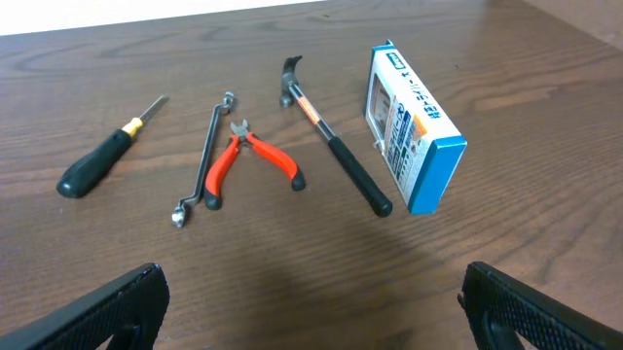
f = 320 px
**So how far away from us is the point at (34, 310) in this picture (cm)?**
It's about 20.3 centimetres away.

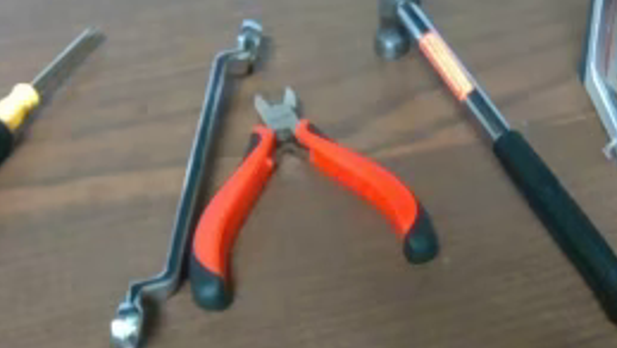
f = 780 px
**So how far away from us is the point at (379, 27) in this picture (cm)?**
It's about 35.2 centimetres away.

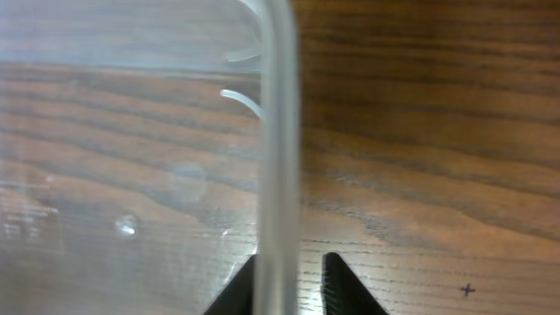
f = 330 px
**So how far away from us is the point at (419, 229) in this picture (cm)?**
It's about 14.6 centimetres away.

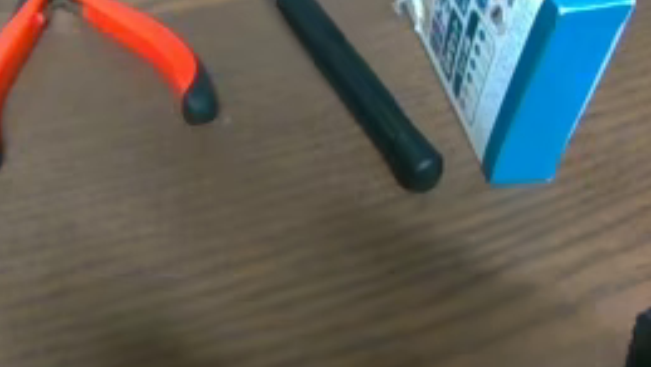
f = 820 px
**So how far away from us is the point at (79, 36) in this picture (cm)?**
It's about 28.2 centimetres away.

